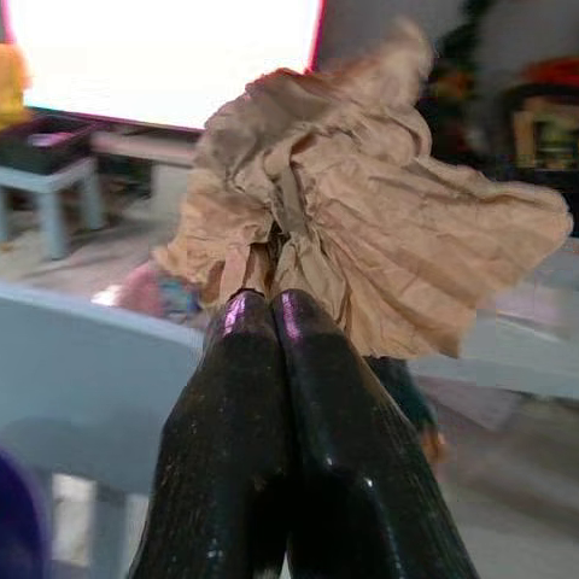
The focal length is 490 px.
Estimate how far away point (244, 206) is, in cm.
14.1
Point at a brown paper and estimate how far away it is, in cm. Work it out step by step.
Pixel: (320, 196)
Edges: (244, 94), (459, 346)
Span in pixels = √((459 − 244)² + (346 − 94)²) = 331 px
True span ≈ 9.1 cm
Distance = focal length × true span ÷ span in pixels = 490 × 9.1 ÷ 331 = 13.5 cm
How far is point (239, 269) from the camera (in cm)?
12.7
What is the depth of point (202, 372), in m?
0.07
